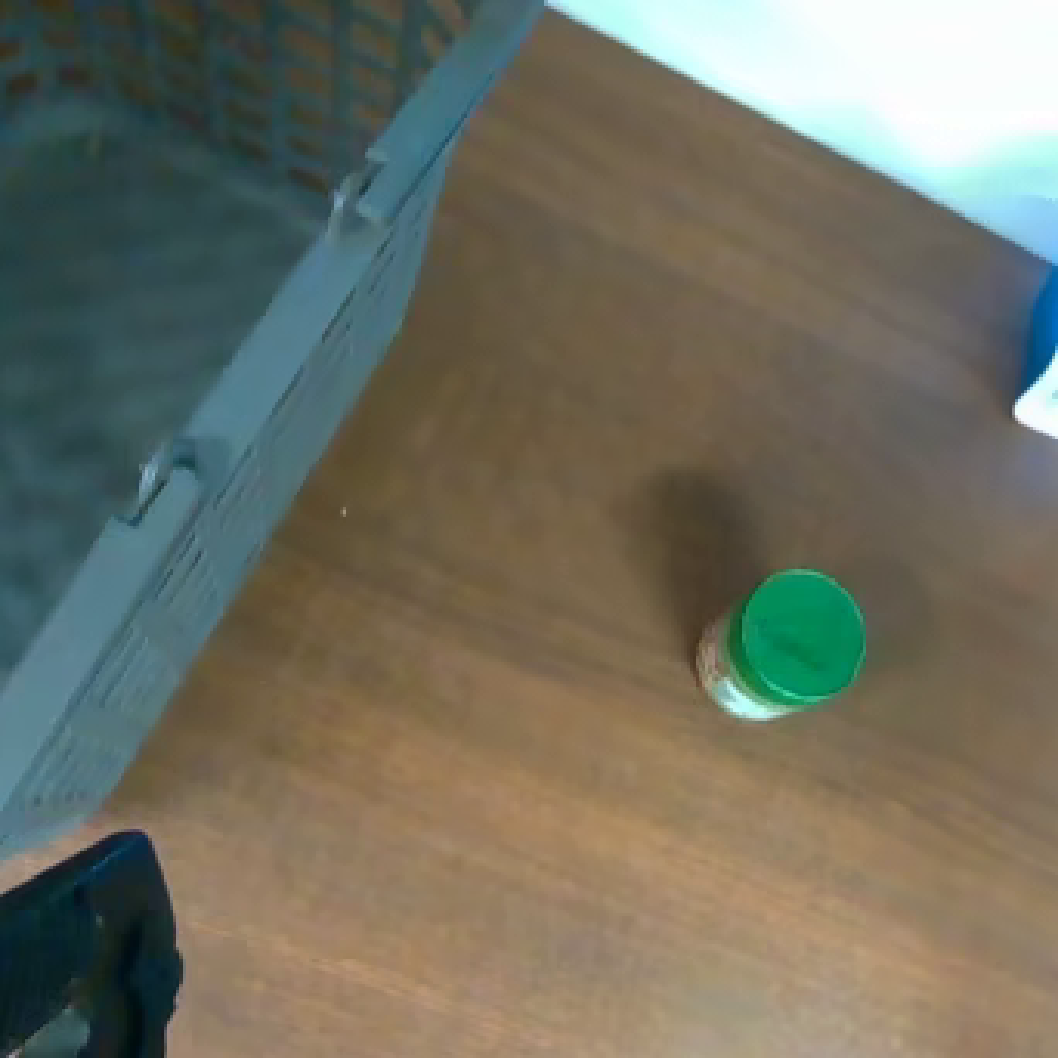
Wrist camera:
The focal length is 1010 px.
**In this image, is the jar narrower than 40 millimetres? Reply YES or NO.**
NO

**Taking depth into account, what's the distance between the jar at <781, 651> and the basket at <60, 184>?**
about 465 millimetres

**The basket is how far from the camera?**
about 546 millimetres

